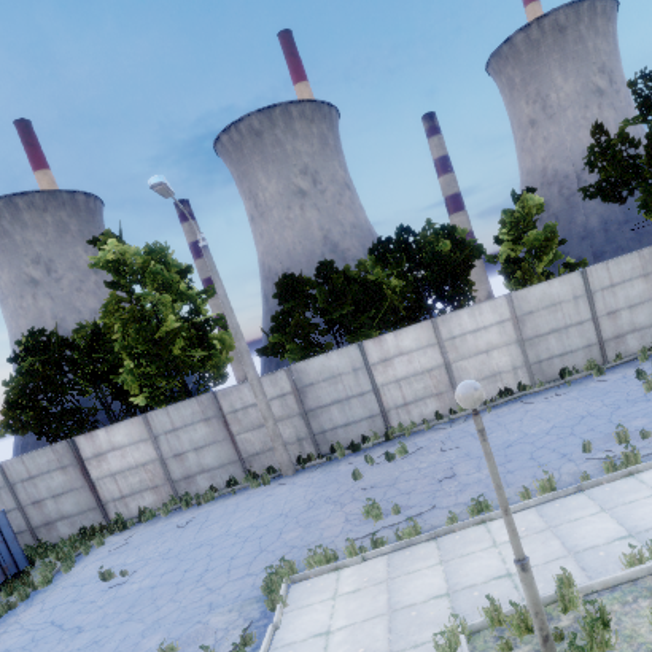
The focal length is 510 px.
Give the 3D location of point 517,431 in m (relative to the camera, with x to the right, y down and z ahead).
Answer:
(5.61, 3.11, 13.99)

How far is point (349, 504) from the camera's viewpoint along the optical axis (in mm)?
13028

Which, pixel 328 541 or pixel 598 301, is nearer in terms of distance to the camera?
pixel 328 541

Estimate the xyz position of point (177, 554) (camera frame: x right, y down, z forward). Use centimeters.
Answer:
(-407, 639, 1412)

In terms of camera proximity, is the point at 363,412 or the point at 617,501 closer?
the point at 617,501

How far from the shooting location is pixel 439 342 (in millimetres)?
18865

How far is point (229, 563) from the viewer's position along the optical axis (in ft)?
39.3

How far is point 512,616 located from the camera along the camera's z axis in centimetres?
583

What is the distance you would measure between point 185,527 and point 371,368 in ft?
27.6

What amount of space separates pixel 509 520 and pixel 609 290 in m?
15.8

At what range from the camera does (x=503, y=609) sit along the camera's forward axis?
6232 mm

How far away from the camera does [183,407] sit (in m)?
20.1

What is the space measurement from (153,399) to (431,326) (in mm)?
11492

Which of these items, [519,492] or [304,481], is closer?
[519,492]

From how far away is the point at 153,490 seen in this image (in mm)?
20285

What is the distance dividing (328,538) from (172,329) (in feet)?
38.4

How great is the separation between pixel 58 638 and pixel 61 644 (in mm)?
493

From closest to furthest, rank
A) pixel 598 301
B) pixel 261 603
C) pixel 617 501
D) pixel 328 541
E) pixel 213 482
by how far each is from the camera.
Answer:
pixel 617 501
pixel 261 603
pixel 328 541
pixel 598 301
pixel 213 482

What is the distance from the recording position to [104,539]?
736 inches

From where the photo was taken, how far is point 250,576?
10.8 metres

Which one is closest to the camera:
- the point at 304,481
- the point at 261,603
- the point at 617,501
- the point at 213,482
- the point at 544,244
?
the point at 617,501

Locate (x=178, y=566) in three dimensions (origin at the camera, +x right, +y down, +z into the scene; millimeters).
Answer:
(-3739, 6256, 13052)

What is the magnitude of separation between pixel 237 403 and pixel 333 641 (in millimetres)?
12948
